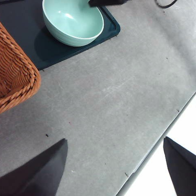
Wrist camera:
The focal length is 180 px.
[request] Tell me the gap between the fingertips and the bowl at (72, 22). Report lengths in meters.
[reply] I'd put it at 0.375 m.
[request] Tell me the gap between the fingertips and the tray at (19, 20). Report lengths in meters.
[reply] I'd put it at 0.356 m.
